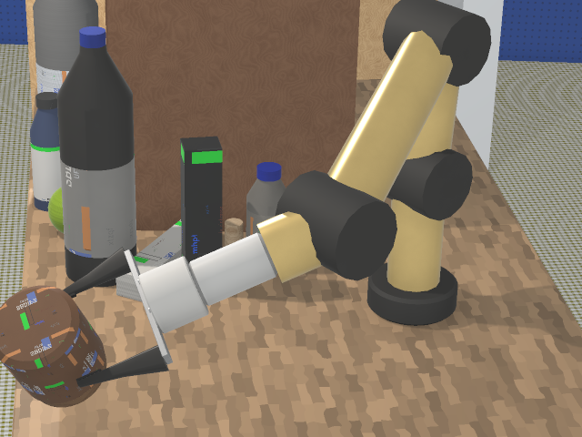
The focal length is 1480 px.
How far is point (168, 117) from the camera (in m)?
1.866
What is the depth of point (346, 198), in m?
1.403
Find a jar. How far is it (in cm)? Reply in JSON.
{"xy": [49, 345], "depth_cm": 137.3}
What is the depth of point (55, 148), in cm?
194.0
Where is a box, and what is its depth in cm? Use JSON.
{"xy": [201, 196], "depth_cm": 173.5}
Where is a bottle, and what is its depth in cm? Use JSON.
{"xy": [95, 158], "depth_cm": 172.3}
